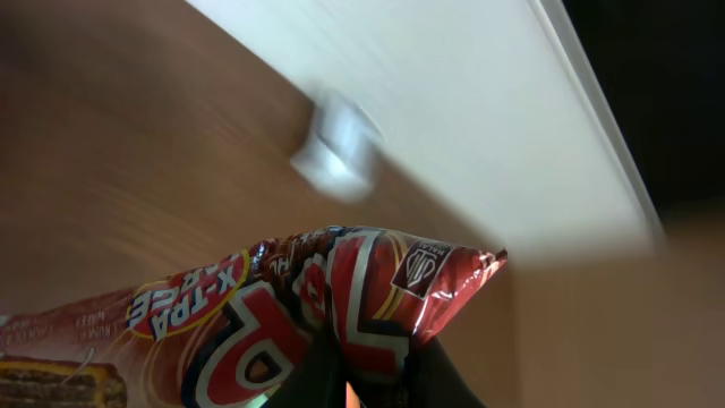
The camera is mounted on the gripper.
From the camera's viewpoint, the farther of the point at 266,49 and the point at 520,287 is the point at 520,287.
The vector from the point at 189,247 to the point at 520,287 has a length of 97.1 centimetres.
Going straight from the point at 266,49 to the point at 288,44 covers 3.8 centimetres.
As far as I can tell, the point at 547,244 is 101.5 centimetres from the camera.
The distance from the camera to the point at 189,247 is 42.7 centimetres.
Of the point at 288,44 and the point at 632,314, the one nearer the lens is the point at 288,44.
